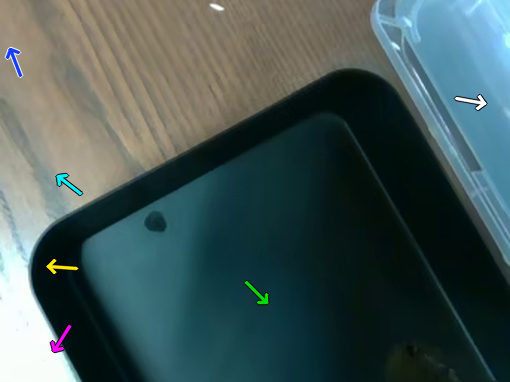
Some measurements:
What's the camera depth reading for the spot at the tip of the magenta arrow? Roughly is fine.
0.23 m

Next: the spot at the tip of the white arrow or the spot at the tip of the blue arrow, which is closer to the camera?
the spot at the tip of the blue arrow

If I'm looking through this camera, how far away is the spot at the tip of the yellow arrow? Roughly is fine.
0.21 m

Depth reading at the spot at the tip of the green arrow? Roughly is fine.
0.26 m

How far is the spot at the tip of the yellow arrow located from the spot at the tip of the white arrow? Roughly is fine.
0.25 m

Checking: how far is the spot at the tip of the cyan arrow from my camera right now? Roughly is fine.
0.24 m

